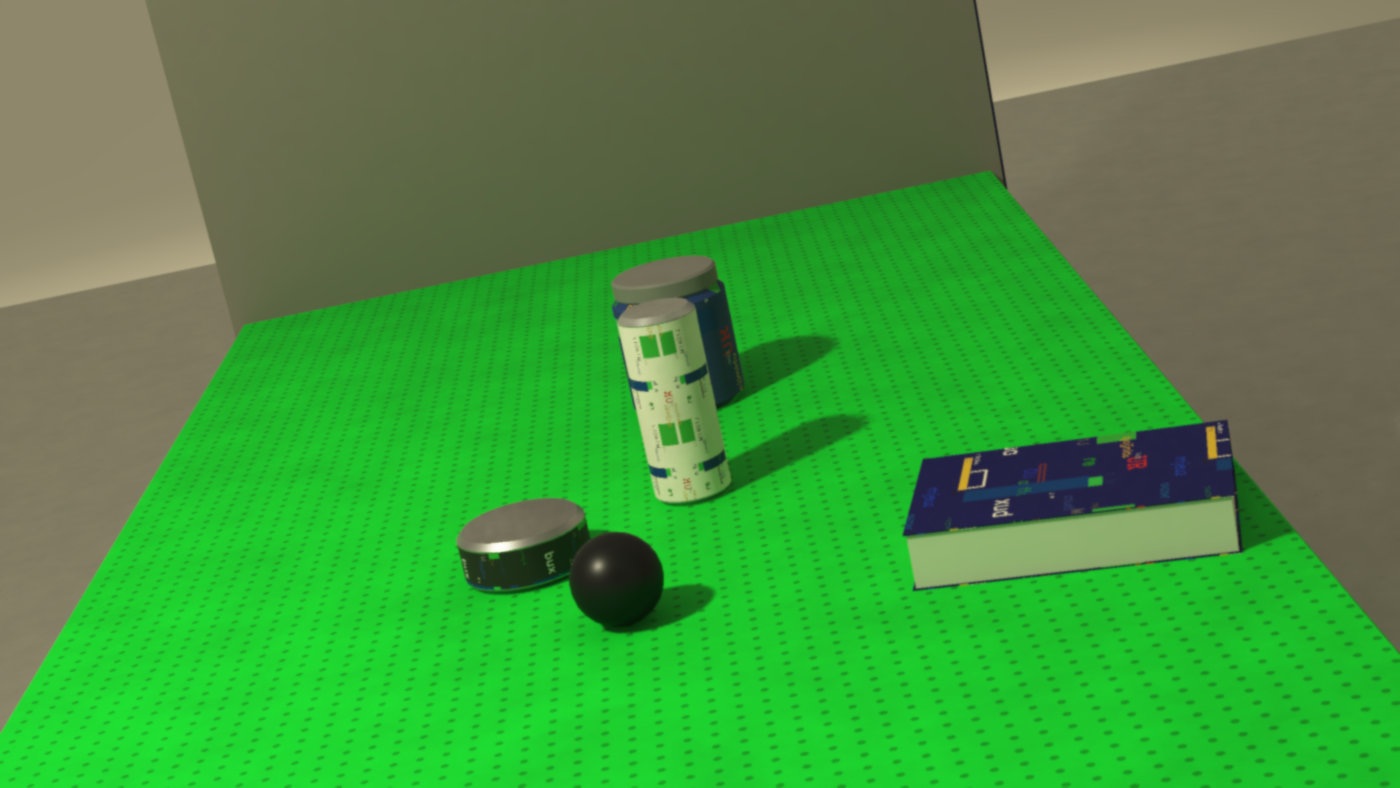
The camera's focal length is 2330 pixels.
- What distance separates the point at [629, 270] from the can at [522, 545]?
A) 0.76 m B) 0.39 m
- B
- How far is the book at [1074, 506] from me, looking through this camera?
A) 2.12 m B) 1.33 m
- B
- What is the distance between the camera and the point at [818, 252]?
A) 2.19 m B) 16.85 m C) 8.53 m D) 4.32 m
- A
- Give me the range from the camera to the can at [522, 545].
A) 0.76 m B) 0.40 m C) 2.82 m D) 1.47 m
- D
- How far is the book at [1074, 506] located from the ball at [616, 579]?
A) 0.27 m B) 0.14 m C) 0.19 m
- A
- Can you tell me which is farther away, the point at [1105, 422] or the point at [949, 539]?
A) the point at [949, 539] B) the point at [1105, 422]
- B
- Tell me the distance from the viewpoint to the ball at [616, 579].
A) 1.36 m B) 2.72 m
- A
